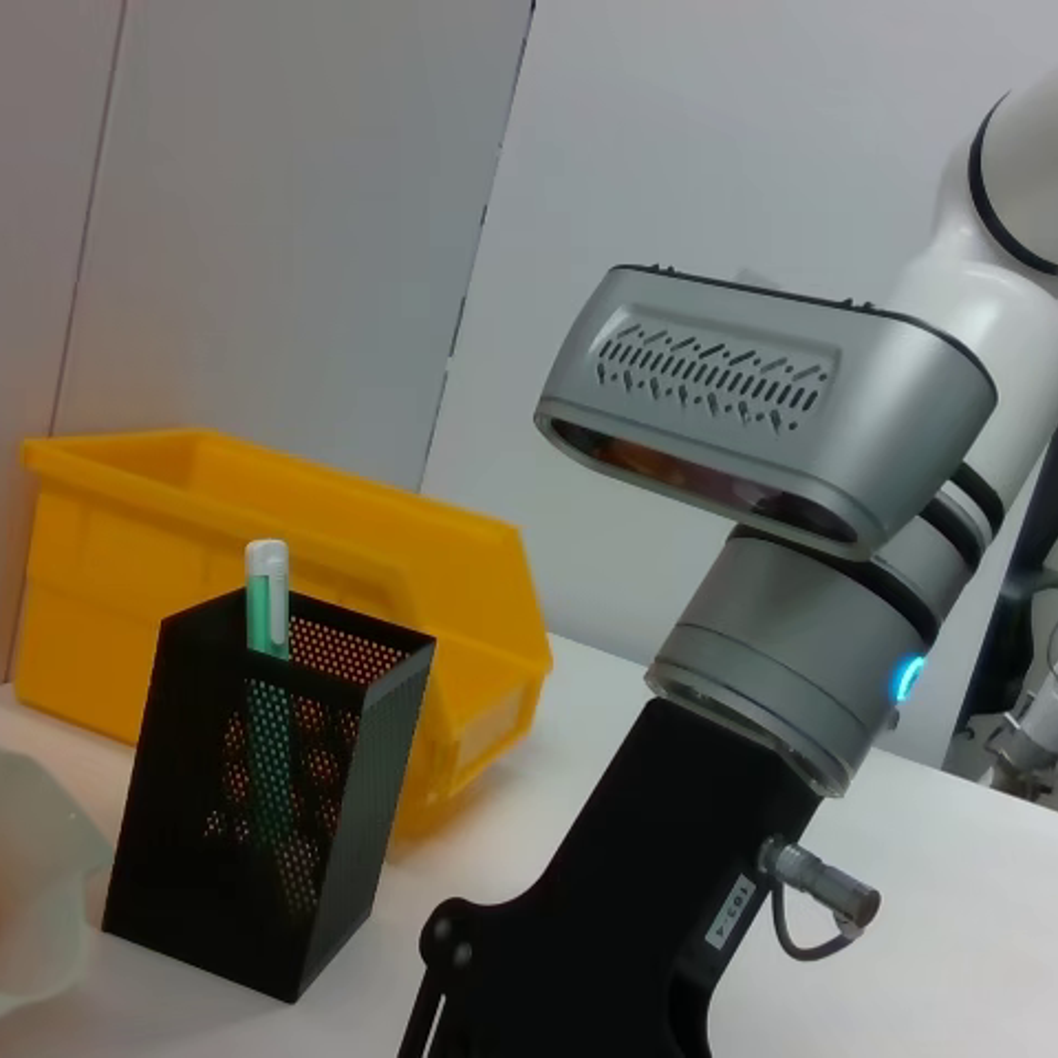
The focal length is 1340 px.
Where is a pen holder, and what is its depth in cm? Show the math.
Pixel: (272, 761)
Endpoints: (217, 973), (307, 598)
Span in pixels = sqrt((307 - 217)^2 + (973 - 598)^2) = 386 px
Actual span: about 13.1 cm
Distance from the camera = focal length * actual span / span in pixels = 1340 * 13.1 / 386 = 45.5 cm
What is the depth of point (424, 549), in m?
0.661
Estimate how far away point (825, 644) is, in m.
0.339
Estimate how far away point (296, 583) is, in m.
0.544
